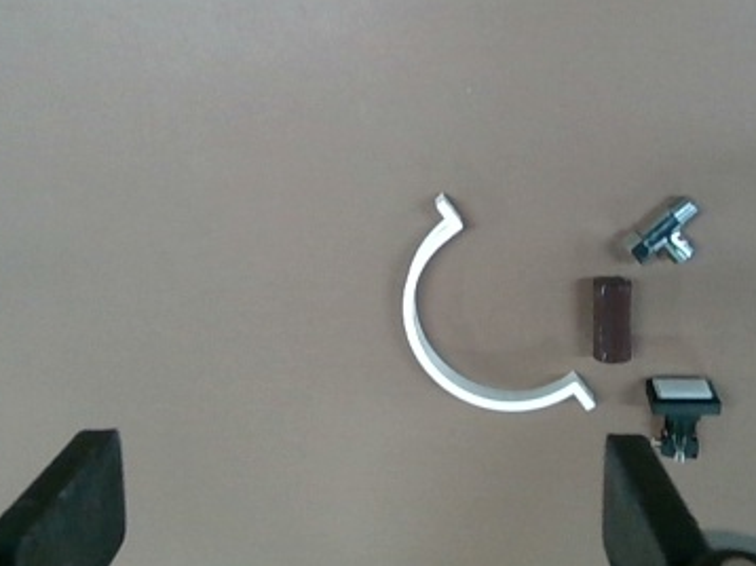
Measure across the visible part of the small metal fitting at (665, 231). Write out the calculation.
Physical span ≈ 4.2 cm
Endpoints: (652, 216), (688, 258)
Span in the image = √((688 - 652)² + (258 - 216)²) = 55 px
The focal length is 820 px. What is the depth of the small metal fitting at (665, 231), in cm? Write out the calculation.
Distance = focal length · physical span / span in the image = 820 · 4.2 / 55 = 62.6 cm
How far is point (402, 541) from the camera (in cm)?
68.3
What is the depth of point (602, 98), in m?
0.615
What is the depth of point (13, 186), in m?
0.667
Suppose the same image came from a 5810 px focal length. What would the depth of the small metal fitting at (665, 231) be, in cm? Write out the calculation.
Distance = focal length · physical span / span in the image = 5810 · 4.2 / 55 = 443.7 cm
